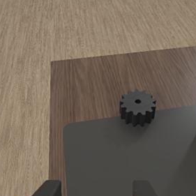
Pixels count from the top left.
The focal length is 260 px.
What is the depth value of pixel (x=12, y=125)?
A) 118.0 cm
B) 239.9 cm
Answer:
A
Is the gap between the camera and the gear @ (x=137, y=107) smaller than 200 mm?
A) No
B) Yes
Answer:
A
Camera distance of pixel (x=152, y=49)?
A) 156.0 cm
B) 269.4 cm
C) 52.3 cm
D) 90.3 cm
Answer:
A
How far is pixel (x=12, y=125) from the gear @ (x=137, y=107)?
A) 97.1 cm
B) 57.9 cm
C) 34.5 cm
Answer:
A
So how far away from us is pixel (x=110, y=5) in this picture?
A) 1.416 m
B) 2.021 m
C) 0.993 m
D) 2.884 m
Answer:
B
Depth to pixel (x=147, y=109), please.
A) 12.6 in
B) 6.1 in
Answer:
A
